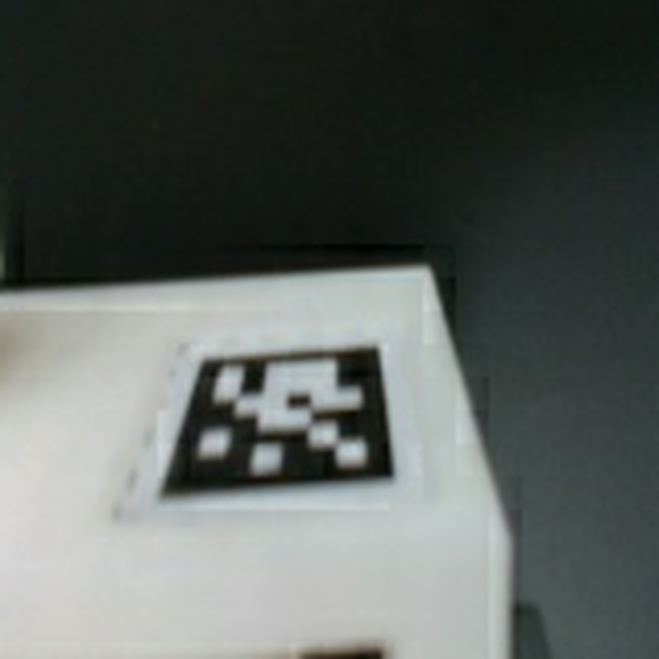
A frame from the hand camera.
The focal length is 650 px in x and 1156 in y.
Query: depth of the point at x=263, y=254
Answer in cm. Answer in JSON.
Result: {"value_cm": 9.9}
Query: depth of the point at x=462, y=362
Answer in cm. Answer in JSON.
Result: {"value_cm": 10.4}
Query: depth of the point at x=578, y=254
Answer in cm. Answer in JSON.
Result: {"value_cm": 10.2}
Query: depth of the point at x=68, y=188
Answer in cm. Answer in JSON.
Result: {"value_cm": 9.7}
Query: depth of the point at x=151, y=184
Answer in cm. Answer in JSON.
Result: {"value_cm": 9.7}
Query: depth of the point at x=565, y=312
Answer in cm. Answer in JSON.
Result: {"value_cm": 10.3}
